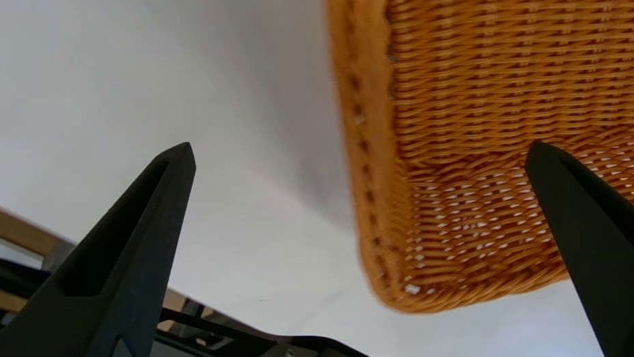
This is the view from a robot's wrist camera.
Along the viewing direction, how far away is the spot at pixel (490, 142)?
Looks like 27.3 centimeters.
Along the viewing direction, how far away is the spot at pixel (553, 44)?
Looks like 25.2 centimeters.
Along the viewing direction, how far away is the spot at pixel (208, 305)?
Looks like 32.6 centimeters.
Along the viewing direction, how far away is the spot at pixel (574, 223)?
Looks like 9.8 centimeters.
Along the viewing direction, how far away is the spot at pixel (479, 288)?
Looks like 23.3 centimeters.
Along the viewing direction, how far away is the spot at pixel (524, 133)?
Looks like 27.7 centimeters.
